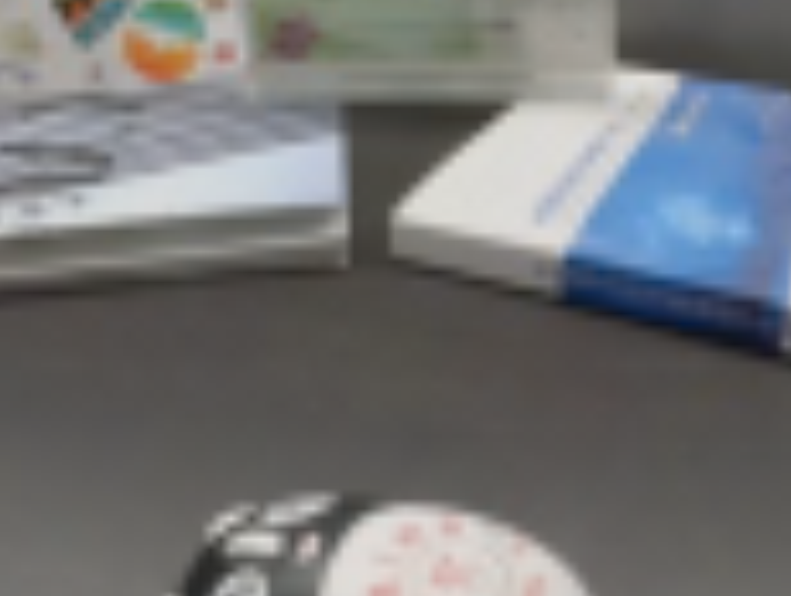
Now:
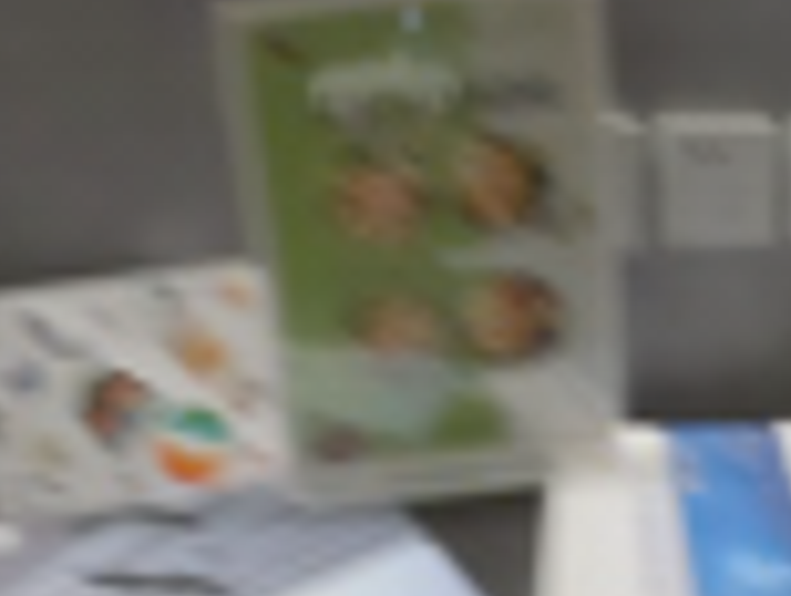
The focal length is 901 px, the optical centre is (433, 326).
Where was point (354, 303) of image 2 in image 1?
out of view
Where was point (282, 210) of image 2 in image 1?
out of view
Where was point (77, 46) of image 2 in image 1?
out of view
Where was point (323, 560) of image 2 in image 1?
[226, 144]
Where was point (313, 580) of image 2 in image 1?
[201, 159]
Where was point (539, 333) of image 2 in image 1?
out of view
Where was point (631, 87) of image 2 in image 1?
out of view
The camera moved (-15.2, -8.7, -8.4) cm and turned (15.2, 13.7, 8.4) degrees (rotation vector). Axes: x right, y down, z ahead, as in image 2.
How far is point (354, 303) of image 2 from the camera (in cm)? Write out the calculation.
Match in image 1: out of view, so can't triangulate
Estimated depth ≈ 53.7 cm
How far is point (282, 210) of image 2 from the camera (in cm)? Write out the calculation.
Match in image 1: out of view, so can't triangulate
Estimated depth ≈ 51.7 cm
